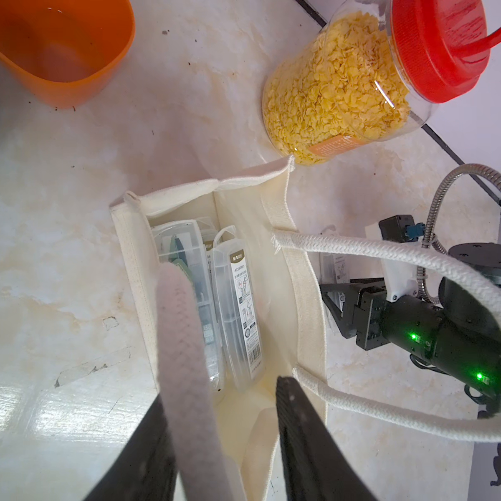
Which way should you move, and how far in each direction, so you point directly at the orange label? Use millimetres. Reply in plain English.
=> 134 mm right and 36 mm up in the end effector's frame.
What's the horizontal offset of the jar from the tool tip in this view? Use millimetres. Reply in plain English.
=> That's 143 mm right.
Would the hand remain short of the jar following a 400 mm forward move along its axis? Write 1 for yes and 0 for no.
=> 0
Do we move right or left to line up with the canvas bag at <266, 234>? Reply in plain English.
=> right
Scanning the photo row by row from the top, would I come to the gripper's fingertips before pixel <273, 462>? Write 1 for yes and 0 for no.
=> 1.
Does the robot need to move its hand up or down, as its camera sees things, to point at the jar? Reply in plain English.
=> Move up in the image.
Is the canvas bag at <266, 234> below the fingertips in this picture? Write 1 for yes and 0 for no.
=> 0.
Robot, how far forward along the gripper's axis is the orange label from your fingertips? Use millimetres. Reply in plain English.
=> The orange label: 274 mm.
